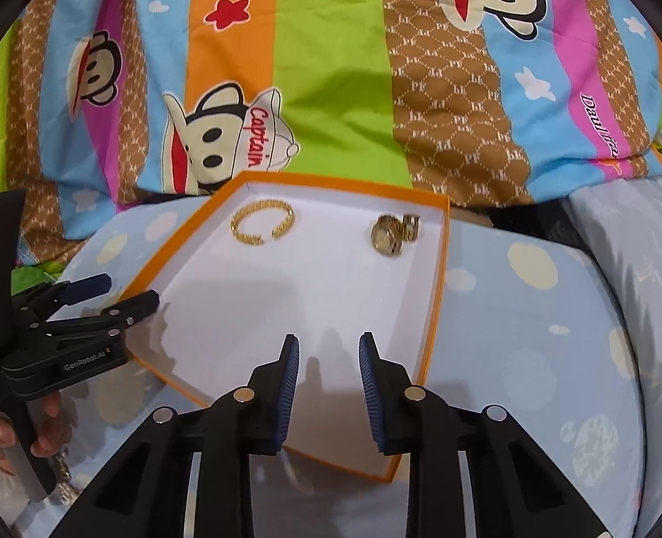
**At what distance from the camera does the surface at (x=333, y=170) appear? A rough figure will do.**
about 31 centimetres

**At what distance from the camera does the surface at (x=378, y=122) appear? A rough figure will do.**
about 29 centimetres

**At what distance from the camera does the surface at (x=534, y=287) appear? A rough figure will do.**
about 17 centimetres

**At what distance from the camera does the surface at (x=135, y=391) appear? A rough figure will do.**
about 14 centimetres

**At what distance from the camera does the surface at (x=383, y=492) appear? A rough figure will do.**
about 10 centimetres

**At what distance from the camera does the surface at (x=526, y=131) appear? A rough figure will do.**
about 22 centimetres

